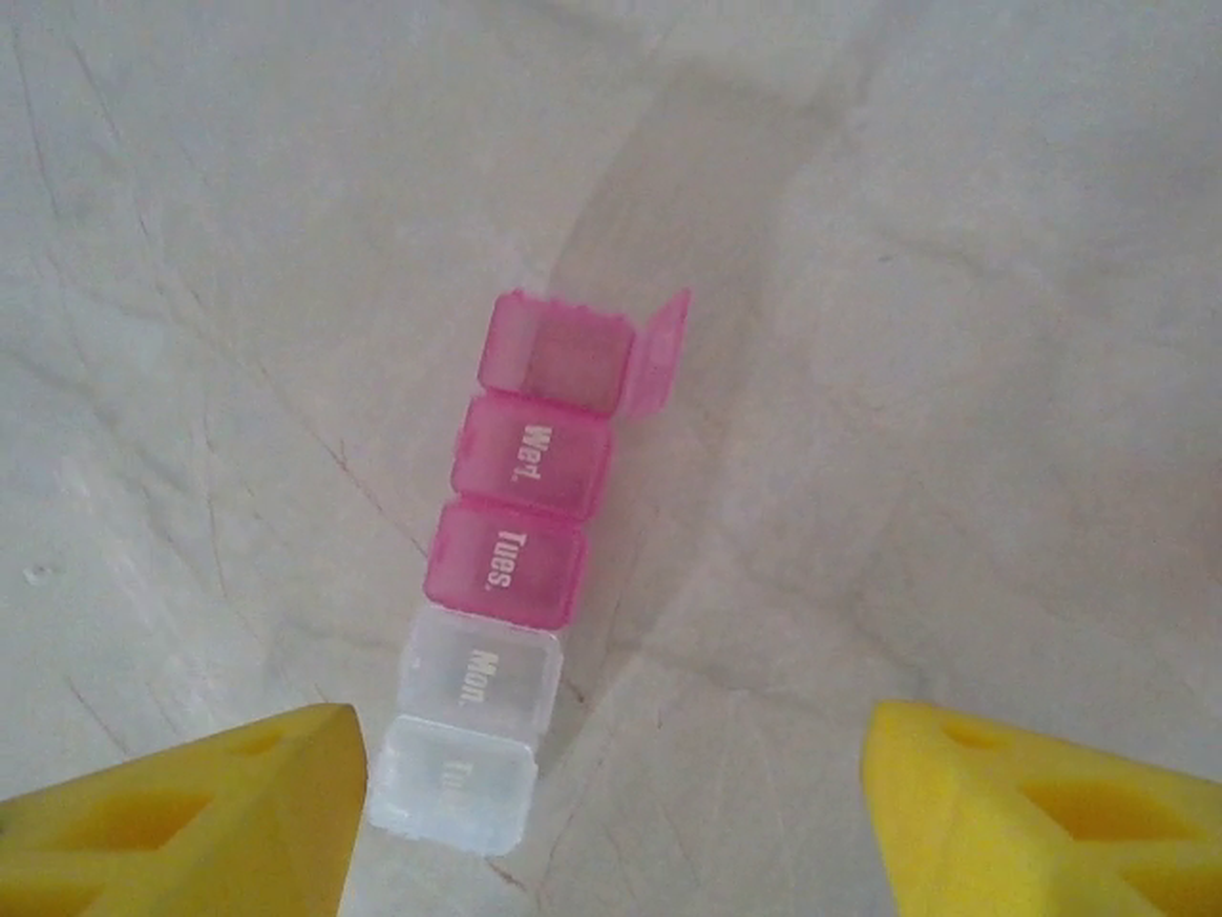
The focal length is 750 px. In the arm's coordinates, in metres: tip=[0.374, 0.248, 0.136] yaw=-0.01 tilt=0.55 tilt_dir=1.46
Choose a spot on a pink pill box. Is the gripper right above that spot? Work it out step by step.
Pink pill box: at (506, 564)
Spot straight below the gripper: (584, 622)
Gap right in the picture: about -0.020 m
Gap up in the picture: about 0.018 m
Picture right, in the arm's axes = (cos(yaw), sin(yaw)) = (cos(-0.01), sin(-0.01)) = (1.000, -0.010)
Picture up, in the arm's axes = (-sin(yaw), cos(yaw)) = (0.010, 1.000)
Move = gap right * picture right + gap up * picture up = -0.020 * (1.000, -0.010) + 0.018 * (0.010, 1.000) = (-0.020, 0.018) m
Target = tip + move = (0.374, 0.248) + (-0.020, 0.018) = (0.354, 0.266) m
Length of the move = sqrt((-0.020)^2 + 0.018^2) = 0.027 m
Lined up (within 0.02 m)? 0.027 >= 0.02, so no
